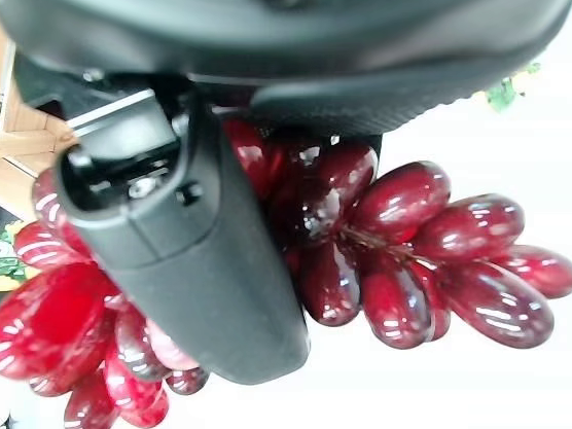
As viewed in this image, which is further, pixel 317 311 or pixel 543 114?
pixel 543 114

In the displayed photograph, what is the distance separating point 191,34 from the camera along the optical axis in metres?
0.041

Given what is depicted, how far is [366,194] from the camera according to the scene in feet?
0.295

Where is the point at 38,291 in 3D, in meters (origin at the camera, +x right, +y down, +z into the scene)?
(-0.072, 0.022, 0.084)

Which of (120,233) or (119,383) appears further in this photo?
(119,383)

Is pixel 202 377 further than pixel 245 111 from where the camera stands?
Yes

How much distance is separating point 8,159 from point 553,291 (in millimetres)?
575

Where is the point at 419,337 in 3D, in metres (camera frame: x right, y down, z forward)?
(0.036, 0.034, 0.085)

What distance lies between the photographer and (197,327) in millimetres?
62

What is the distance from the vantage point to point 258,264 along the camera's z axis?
6.4 centimetres

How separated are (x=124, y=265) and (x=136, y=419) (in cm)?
8.3

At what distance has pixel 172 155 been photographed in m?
0.053

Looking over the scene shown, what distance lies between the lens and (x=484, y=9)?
0.144 ft

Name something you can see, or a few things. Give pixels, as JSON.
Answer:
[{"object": "red grapes", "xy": [393, 251]}]

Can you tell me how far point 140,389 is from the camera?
0.321ft

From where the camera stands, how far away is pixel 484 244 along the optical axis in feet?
0.310

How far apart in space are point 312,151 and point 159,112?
0.153ft

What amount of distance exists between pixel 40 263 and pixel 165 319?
0.070 m
